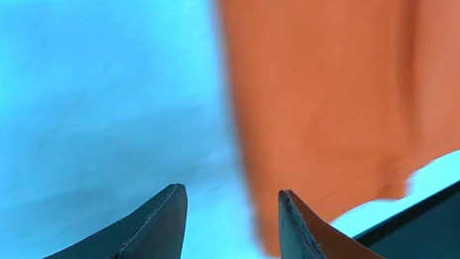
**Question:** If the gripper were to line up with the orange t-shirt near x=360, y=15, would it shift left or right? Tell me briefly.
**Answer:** Hmm, right.

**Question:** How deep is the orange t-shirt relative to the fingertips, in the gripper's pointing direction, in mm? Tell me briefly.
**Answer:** 106 millimeters more.

